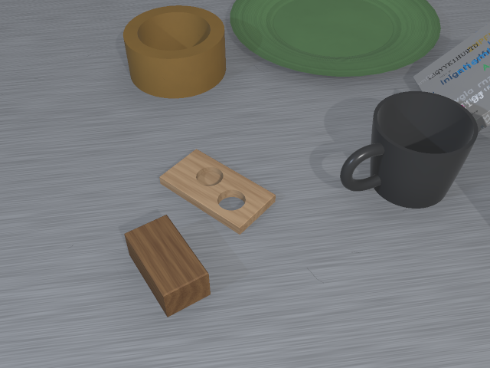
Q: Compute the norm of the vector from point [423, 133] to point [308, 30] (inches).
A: 9.1 inches.
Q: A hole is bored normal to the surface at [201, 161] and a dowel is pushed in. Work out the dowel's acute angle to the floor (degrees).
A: 90 deg.
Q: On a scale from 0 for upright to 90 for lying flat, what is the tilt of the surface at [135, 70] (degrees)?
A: 1 deg.
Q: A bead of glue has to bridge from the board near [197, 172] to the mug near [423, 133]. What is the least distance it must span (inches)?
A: 2.2 inches.
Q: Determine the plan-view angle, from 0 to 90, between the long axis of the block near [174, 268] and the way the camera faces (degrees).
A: 32 deg.
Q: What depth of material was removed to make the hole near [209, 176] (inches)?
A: 0.3 inches.
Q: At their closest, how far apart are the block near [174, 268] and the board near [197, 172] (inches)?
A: 1.5 inches.
